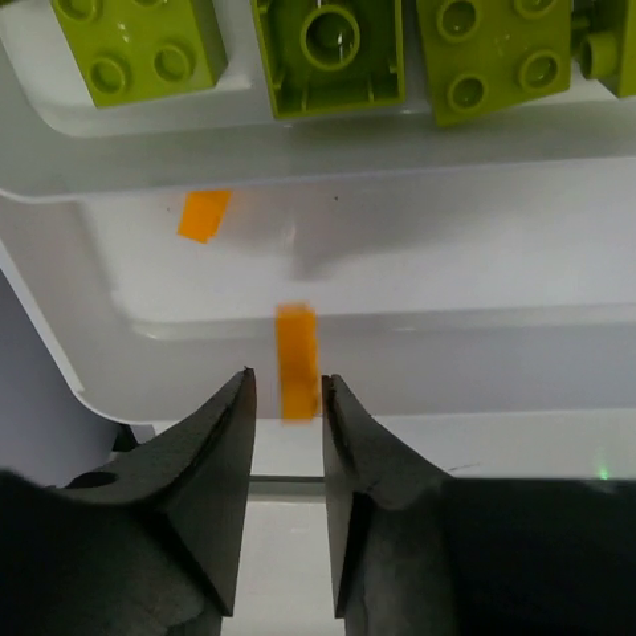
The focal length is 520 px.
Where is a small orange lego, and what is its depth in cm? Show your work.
Position in the image: (297, 361)
Edges: (277, 363), (318, 361)
Apparent size = √((318 − 277)² + (363 − 361)²) = 41 px
True size ≈ 1.2 cm
Depth = focal length × true size ÷ apparent size = 520 × 1.2 ÷ 41 = 15.2 cm
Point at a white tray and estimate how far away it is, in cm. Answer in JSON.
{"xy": [443, 351], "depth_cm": 19.1}
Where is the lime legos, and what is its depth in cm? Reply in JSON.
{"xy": [323, 53], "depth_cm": 11.7}
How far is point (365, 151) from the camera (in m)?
0.129
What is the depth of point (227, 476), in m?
0.104
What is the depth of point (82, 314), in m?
0.175
